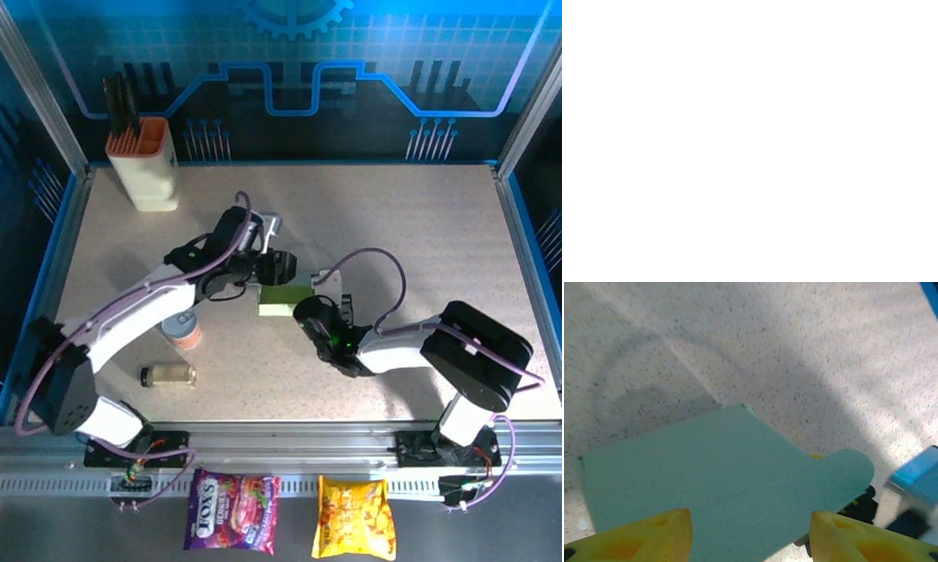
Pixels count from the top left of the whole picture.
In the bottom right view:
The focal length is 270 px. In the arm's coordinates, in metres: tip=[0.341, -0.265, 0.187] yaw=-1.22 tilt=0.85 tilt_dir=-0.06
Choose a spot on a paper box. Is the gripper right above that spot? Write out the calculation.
Paper box: pixel (713, 482)
Where the gripper would land: (708, 517)
Offset right in the picture: about 0.011 m
Offset up in the picture: about 0.022 m
Picture right, in the arm's axes = (cos(yaw), sin(yaw)) = (cos(-1.22), sin(-1.22)) = (0.344, -0.939)
Picture up, in the arm's axes = (-sin(yaw), cos(yaw)) = (0.939, 0.344)
Move = offset right * picture right + offset up * picture up = 0.011 * (0.344, -0.939) + 0.022 * (0.939, 0.344) = (0.024, -0.003) m
New position = tip + move = (0.341, -0.265) + (0.024, -0.003) = (0.365, -0.268) m
Length of the move = sqrt(0.024^2 + (-0.003)^2) = 0.024 m
Lined up (within 0.02 m)? 0.024 >= 0.02, so no
